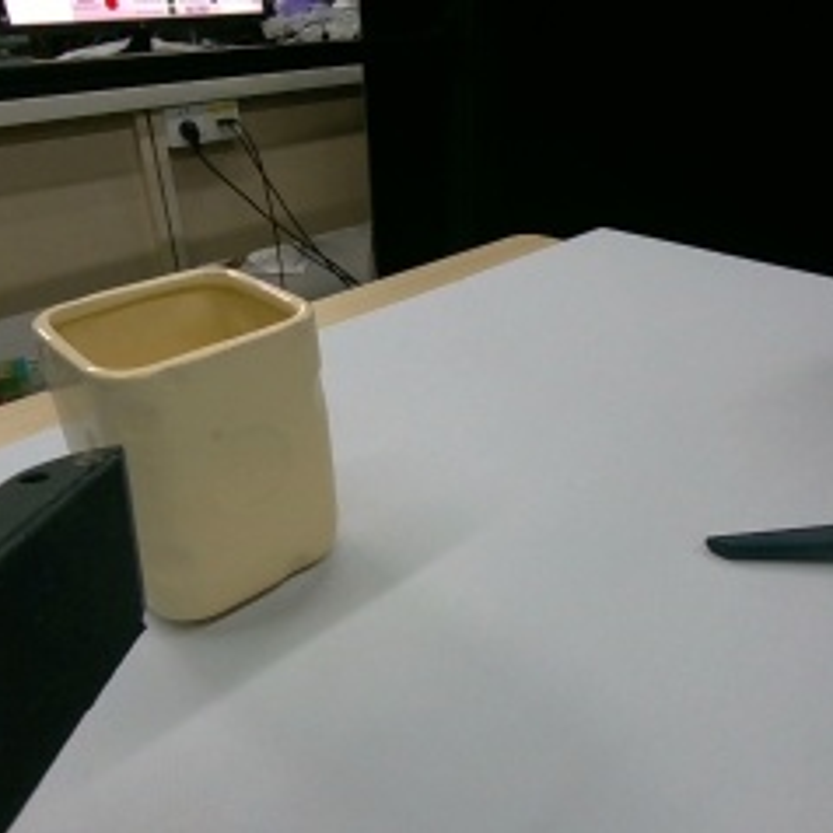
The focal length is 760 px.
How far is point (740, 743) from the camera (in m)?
0.235
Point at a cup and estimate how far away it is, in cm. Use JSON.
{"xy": [215, 481], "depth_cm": 25.2}
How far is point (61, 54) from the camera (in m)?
1.763
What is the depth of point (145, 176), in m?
1.607
